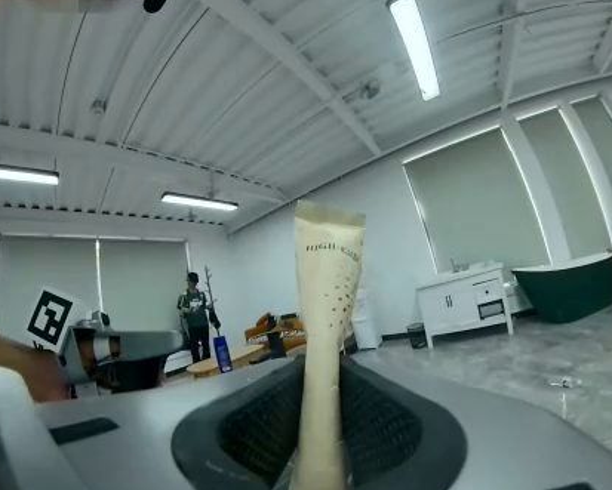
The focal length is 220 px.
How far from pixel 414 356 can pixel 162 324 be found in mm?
4160

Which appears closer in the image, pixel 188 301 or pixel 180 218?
pixel 188 301

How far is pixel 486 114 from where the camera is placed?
2346 millimetres

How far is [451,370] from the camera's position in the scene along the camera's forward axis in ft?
5.424

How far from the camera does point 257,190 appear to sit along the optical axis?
3.641 metres

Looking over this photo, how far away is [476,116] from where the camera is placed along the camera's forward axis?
2.444 m

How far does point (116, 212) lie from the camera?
3260 millimetres

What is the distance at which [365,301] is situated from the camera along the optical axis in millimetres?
3043

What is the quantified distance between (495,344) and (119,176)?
4.882m

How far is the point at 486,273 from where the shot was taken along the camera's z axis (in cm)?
198.8

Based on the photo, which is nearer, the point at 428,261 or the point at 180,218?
the point at 428,261

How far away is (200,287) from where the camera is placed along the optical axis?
4.383 metres

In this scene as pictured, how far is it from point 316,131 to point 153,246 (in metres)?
3.630

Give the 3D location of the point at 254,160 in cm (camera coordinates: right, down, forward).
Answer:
(-73.7, -118.5, 301.1)

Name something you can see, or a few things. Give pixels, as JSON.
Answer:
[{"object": "packet", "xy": [322, 357]}]

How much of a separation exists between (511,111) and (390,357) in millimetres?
3759

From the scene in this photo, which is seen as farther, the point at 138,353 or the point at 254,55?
the point at 254,55

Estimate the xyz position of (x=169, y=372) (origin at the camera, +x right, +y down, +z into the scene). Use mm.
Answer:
(-2462, 2251, 3369)
